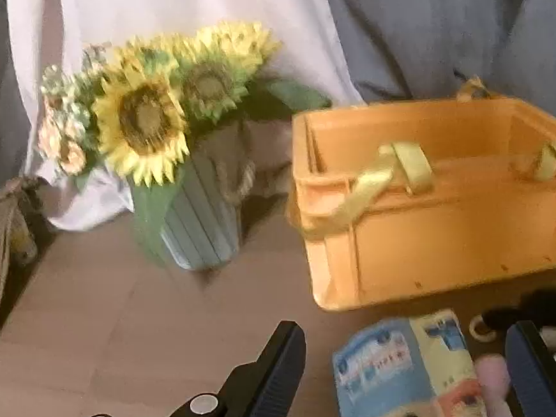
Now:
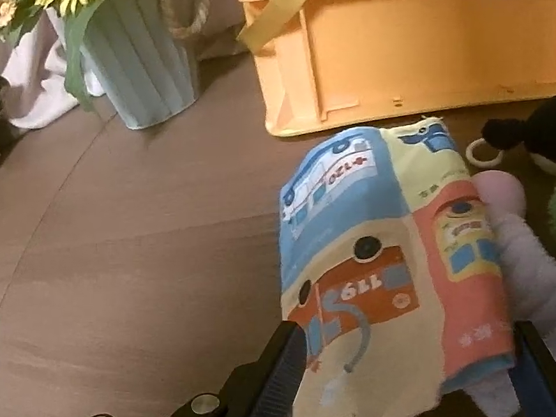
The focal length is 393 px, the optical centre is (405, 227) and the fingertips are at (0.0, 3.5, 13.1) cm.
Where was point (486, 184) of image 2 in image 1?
[485, 371]
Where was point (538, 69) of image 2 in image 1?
[529, 249]
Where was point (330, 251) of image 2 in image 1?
out of view
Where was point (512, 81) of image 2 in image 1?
[507, 260]
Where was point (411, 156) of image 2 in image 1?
[434, 349]
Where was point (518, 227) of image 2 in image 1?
[503, 412]
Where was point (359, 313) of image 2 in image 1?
out of view
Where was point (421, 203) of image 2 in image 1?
[443, 390]
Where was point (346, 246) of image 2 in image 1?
out of view
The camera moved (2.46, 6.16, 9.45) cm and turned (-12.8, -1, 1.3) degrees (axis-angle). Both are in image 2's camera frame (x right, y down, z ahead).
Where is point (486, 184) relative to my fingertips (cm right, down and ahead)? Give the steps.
Same point in image 1: (485, 371)
Lens distortion: too large to triangulate
Estimated depth ≈ 18.6 cm
Right of the camera = (x − centre x) × depth / focal length = (486 − 405) × 18.6 / 393 = 3.8 cm
Down from the camera = (y − centre y) × depth / focal length = (184 − 227) × 18.6 / 393 = -2.0 cm
From the fingertips = (right, down, depth) − fingertips = (3.8, -2.0, 18.6) − (0.0, 3.5, 13.1) = (3.8, -5.5, 5.5) cm
Between the fingers? no
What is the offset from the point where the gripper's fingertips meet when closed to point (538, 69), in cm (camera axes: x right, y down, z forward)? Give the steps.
Same point in image 1: (529, 249)
Lens distortion: too large to triangulate
Estimated depth ≈ 29.3 cm
Right of the camera ≈ 11.0 cm
Down from the camera ≈ -13.0 cm
From the fingertips = (right, down, depth) − fingertips = (11.0, -13.0, 29.3) − (0.0, 3.5, 13.1) = (11.0, -16.5, 16.2) cm
Between the fingers? no
